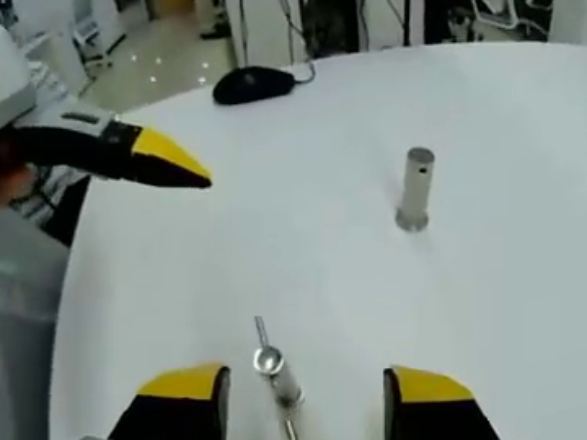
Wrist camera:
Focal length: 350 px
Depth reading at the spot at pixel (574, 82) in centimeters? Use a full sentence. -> Along the camera's viewing axis, the spot at pixel (574, 82) is 41.8 centimeters out.
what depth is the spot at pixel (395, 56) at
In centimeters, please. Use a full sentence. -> Relative to the camera, the spot at pixel (395, 56) sits at a depth of 49.7 centimeters.
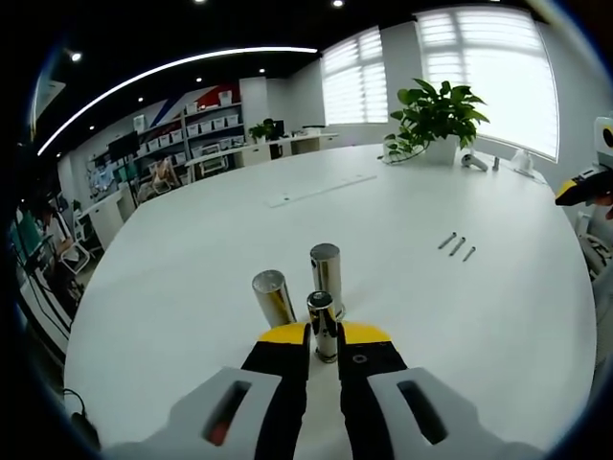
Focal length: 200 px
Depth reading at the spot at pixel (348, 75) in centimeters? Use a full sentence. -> Along the camera's viewing axis, the spot at pixel (348, 75) is 283.1 centimeters out.
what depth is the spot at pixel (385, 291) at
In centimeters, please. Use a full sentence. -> Relative to the camera, the spot at pixel (385, 291) sits at a depth of 17.6 centimeters.
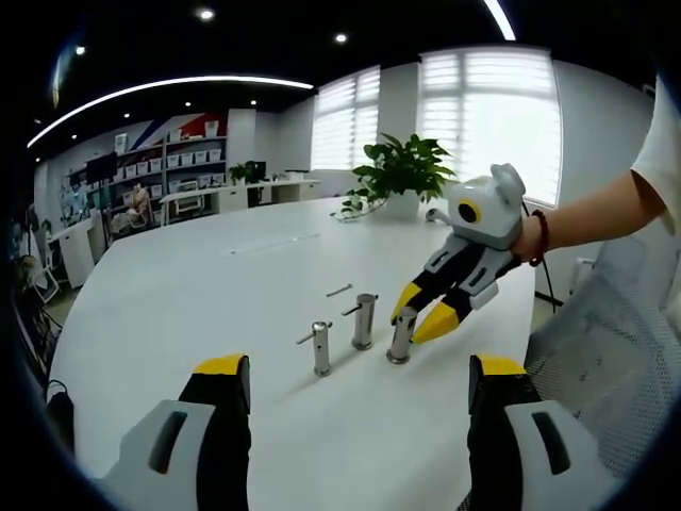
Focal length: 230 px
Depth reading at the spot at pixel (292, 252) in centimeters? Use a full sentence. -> Along the camera's viewing axis, the spot at pixel (292, 252) is 50.8 centimeters out.
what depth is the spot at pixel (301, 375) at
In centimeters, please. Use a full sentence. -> Relative to the camera, the spot at pixel (301, 375) sits at a depth of 20.4 centimeters.
